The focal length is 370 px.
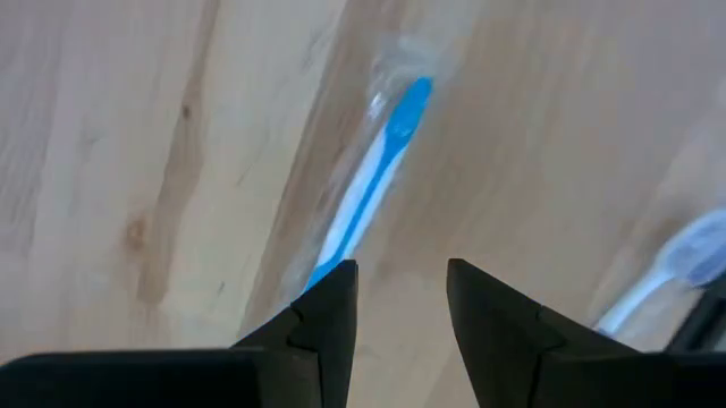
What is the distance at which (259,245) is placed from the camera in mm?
157

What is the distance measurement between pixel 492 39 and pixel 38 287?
22.1cm

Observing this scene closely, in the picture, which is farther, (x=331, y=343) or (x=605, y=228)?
(x=605, y=228)

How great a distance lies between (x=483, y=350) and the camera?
8.1 cm

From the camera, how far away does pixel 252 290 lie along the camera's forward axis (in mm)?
163

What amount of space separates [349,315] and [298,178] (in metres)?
0.076

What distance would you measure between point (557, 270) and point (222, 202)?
5.67 inches

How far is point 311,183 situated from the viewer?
14.9cm

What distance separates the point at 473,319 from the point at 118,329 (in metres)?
0.168

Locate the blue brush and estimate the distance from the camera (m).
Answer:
(369, 180), 0.146 m

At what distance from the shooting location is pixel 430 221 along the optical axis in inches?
5.97

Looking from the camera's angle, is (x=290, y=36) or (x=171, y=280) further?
(x=171, y=280)

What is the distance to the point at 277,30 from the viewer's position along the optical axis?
133 millimetres

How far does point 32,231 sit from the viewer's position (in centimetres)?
15.8

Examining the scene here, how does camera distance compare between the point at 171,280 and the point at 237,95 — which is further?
the point at 171,280

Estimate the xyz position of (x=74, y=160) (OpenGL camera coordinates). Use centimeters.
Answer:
(-11.9, 1.9, -14.9)

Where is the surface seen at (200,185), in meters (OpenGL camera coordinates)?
(-0.068, 0.009, -0.150)

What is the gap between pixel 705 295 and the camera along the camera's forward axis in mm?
153
